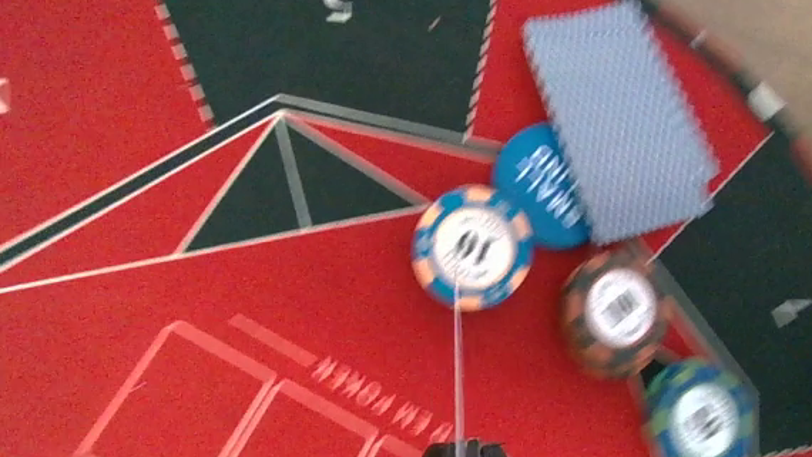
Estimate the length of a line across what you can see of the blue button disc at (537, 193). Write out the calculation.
Real span ≈ 4.6 cm
Opposite edges: (515, 135), (559, 249)
Span in the image = sqrt((559 - 515)^2 + (249 - 135)^2) = 122 px
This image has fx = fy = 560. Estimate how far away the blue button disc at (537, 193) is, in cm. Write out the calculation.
Distance from the camera = focal length * real span / span in the image = 560 * 4.6 / 122 = 21.1 cm
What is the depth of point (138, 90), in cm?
17.9
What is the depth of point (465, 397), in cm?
19.0
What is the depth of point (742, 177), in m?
0.24
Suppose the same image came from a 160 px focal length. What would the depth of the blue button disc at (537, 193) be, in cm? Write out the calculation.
Distance from the camera = focal length * real span / span in the image = 160 * 4.6 / 122 = 6.0 cm
